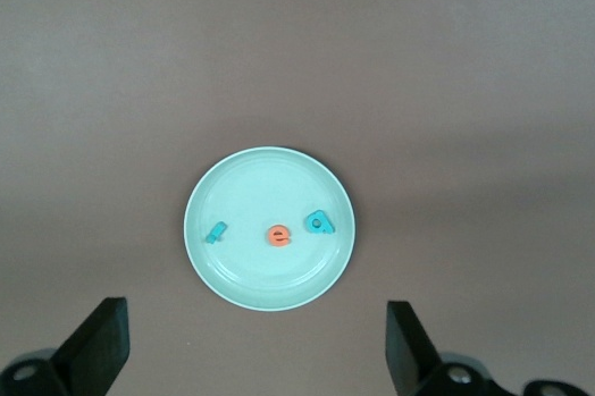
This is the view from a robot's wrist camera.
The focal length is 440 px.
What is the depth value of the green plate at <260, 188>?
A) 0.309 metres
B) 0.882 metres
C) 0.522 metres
C) 0.522 metres
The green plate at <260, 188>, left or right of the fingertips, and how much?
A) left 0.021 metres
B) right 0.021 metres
A) left 0.021 metres
